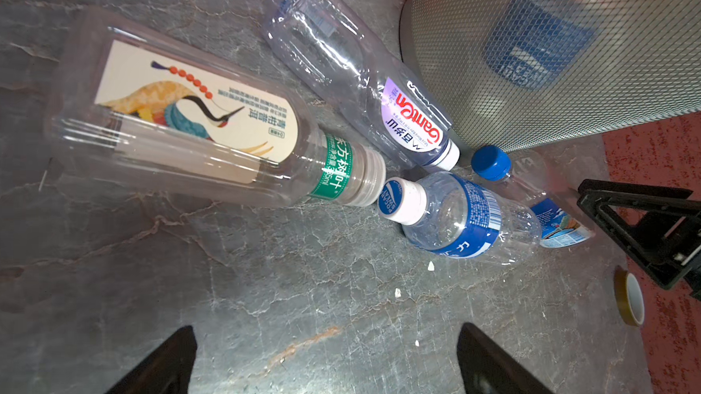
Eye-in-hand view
Q: Looking at this image, would you say the white-and-lilac label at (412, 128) sits within 2.8 in of the gripper's fingertips in a direct line?
A: no
Q: Is 2 in of forward travel too little to carry the fingertips to the point where they line up with the blue-labelled bottle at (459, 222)?
A: yes
Q: Direction in the image for moving the blue-labelled bottle to the white-and-lilac label? Answer up or down.
A: up
Q: Left or right: in which direction does the blue-labelled bottle need to move to be horizontally centred, with the camera kept still?
A: left
